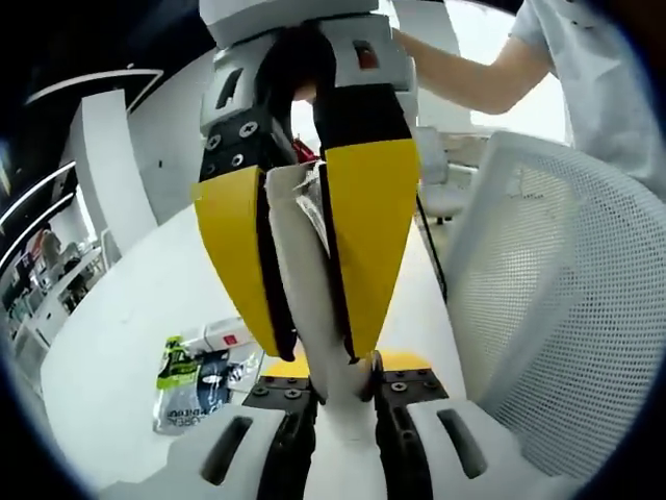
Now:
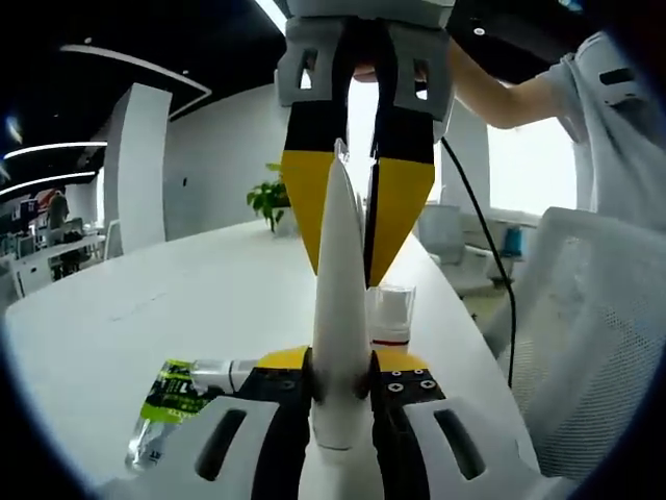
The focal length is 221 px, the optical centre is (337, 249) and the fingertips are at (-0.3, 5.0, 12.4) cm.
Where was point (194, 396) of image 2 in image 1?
[189, 360]
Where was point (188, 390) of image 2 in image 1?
[185, 357]
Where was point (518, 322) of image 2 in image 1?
[471, 249]
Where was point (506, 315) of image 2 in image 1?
[462, 243]
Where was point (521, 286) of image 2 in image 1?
[469, 219]
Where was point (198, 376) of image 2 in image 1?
[187, 344]
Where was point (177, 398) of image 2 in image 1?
[178, 366]
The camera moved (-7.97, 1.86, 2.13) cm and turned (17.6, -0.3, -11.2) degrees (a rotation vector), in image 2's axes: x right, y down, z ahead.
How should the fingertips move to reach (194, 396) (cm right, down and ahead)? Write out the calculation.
In image 1: (189, 360)
Lens distortion: too large to triangulate
Depth ≈ 14.0 cm
Right of the camera ≈ -13.5 cm
Down from the camera ≈ 13.8 cm
Offset = (right, down, depth) - fingertips = (-13.5, 13.8, 14.0) - (-0.3, 5.0, 12.4) = (-13.2, 8.8, 1.6) cm
Between the fingers? no
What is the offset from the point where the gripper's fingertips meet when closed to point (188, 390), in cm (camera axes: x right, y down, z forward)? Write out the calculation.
In image 1: (185, 357)
Lens distortion: too large to triangulate
Depth ≈ 14.6 cm
Right of the camera ≈ -14.6 cm
Down from the camera ≈ 13.7 cm
Offset = (right, down, depth) - fingertips = (-14.6, 13.7, 14.6) - (-0.3, 5.0, 12.4) = (-14.3, 8.7, 2.2) cm
Between the fingers? no
